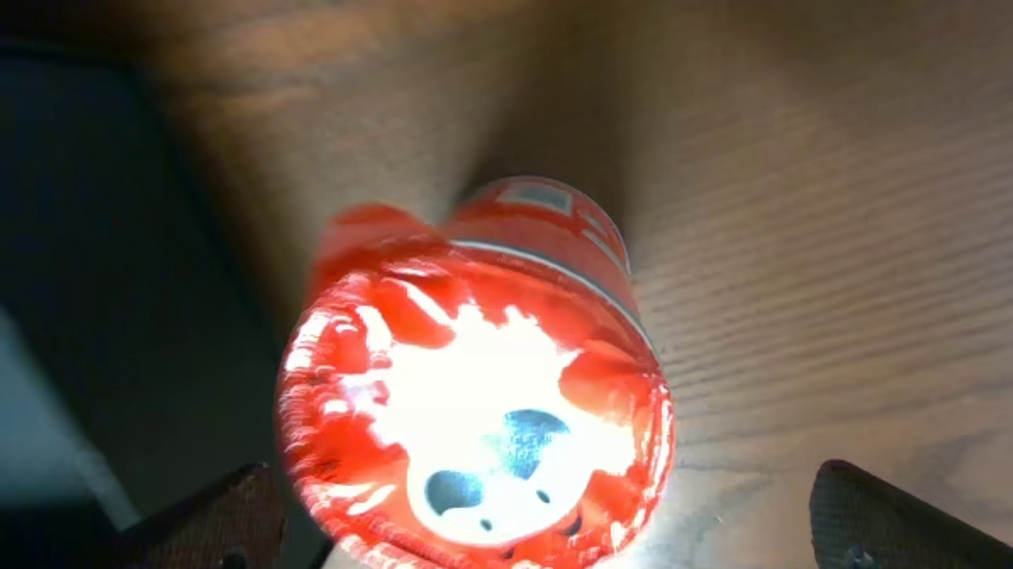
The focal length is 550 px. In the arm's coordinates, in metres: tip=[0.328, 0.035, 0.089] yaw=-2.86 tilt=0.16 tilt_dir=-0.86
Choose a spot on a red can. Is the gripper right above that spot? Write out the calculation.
Red can: at (477, 432)
Spot straight below the gripper: (537, 499)
Offset right in the image ≈ -0.011 m
Offset up in the image ≈ 0.012 m
Image right, in the arm's axes = (cos(yaw), sin(yaw)) = (cos(-2.86), sin(-2.86)) = (-0.961, -0.278)
Image up, in the arm's axes = (-sin(yaw), cos(yaw)) = (0.278, -0.961)
Move = offset right × image right + offset up × image up = -0.011 × (-0.961, -0.278) + 0.012 × (0.278, -0.961) = (0.014, -0.008) m
Target = tip + move = (0.328, 0.035) + (0.014, -0.008) = (0.342, 0.027) m
Length of the move = √(0.014² + (-0.008)²) = 0.016 m
Lined up (within 0.02 m)? 0.016 < 0.02, so yes
